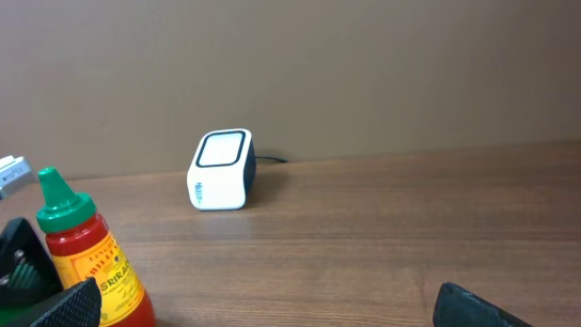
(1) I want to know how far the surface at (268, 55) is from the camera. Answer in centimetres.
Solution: Depth: 56.6 cm.
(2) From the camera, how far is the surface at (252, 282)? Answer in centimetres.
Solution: 36.7 cm from the camera.
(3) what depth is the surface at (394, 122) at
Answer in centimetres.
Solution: Its depth is about 59.0 cm.
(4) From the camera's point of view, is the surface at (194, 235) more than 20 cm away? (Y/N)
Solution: Y
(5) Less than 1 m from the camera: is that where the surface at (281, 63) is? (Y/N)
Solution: Y
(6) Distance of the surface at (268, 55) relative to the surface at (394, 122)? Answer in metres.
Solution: Approximately 0.236 m.
